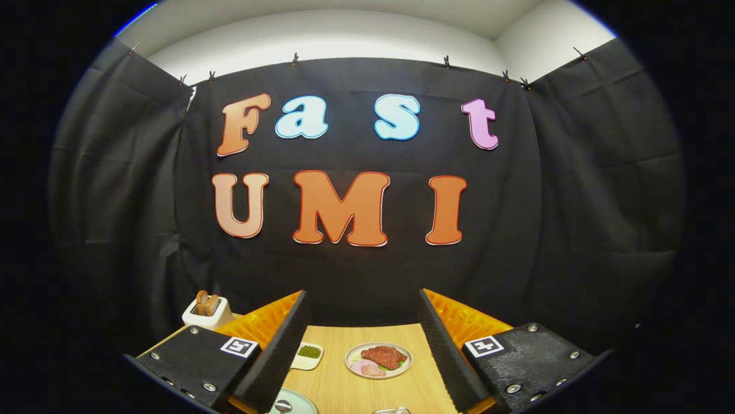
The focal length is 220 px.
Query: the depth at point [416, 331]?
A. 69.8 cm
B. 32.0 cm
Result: A
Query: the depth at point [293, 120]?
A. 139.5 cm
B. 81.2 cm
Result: B
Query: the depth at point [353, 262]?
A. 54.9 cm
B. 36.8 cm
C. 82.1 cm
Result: C
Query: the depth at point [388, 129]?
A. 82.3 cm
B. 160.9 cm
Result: A
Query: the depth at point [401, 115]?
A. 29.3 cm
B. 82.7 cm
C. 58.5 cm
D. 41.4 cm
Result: B
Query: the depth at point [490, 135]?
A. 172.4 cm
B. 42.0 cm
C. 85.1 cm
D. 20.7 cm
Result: C
